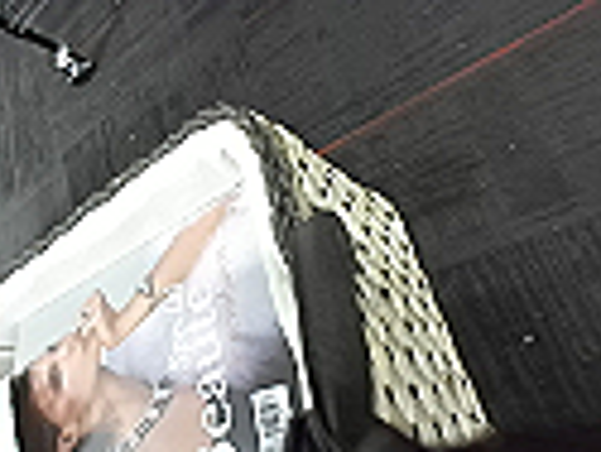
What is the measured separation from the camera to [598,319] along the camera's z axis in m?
0.528

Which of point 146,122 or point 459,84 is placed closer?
point 459,84

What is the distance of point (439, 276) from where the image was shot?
61.3 centimetres

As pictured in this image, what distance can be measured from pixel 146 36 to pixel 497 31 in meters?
0.755

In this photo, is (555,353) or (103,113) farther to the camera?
(103,113)

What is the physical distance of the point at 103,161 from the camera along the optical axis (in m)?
1.006

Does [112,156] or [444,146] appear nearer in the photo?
[444,146]

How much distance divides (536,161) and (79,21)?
46.35 inches

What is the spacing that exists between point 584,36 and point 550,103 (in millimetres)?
89

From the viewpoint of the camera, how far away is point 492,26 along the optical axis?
61.6 cm

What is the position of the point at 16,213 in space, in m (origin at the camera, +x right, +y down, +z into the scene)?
(-0.856, -0.037, 1.185)

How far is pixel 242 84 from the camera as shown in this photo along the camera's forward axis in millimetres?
821

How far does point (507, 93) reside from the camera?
599 millimetres

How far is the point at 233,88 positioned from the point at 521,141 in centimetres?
51.7

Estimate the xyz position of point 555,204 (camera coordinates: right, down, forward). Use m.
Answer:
(0.318, -0.027, 0.560)

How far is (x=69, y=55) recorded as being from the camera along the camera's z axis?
3.286 ft

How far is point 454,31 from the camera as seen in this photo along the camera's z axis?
0.641 metres

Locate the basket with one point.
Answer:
[396,300]
